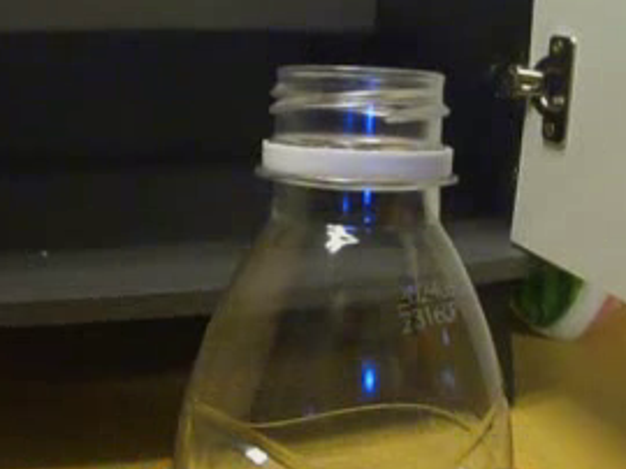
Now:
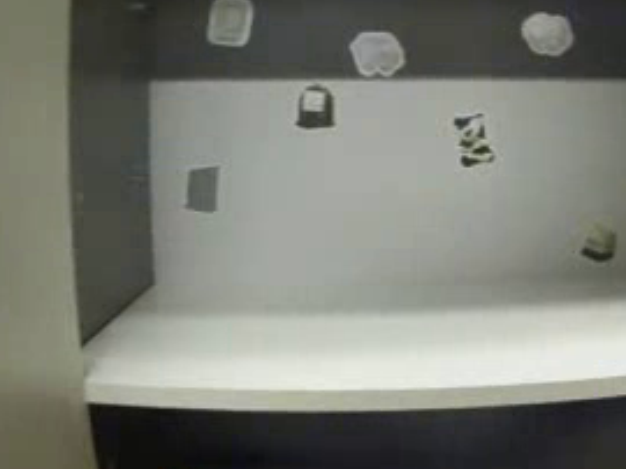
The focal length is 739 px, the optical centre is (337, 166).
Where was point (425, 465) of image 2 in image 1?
[97, 166]
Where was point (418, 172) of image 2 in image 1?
out of view
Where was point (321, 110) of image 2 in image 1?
out of view
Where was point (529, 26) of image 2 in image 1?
out of view
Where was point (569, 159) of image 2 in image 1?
out of view
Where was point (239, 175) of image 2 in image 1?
out of view
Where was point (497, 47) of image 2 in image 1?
out of view
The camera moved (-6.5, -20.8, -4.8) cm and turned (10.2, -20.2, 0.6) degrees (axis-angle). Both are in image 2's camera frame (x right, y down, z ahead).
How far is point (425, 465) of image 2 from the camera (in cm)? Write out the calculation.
Same point in image 1: (97, 166)
Lens distortion: too large to triangulate
Depth by eye ≈ 63.1 cm
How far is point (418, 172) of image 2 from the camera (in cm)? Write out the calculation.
Same point in image 1: out of view, so can't triangulate
Depth by eye ≈ 65.5 cm
